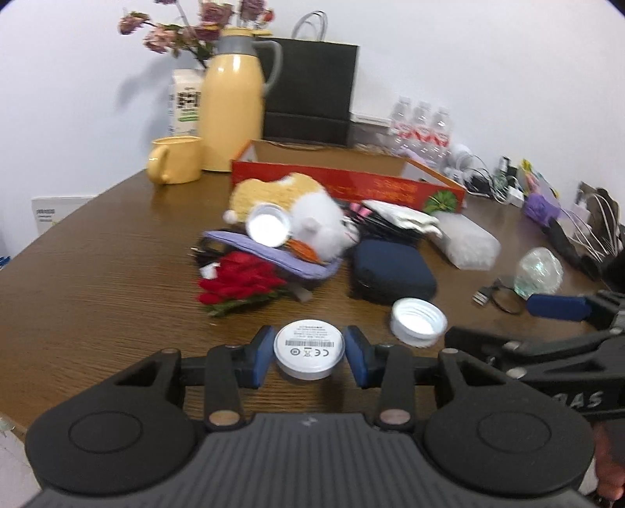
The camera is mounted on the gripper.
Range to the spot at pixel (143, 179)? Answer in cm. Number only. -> 48.8
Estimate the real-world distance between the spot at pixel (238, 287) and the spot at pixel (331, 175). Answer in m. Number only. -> 0.213
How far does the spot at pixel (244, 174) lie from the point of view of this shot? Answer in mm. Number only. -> 336
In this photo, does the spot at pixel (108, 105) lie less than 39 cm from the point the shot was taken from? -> Nope
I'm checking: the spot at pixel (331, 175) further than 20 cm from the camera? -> Yep
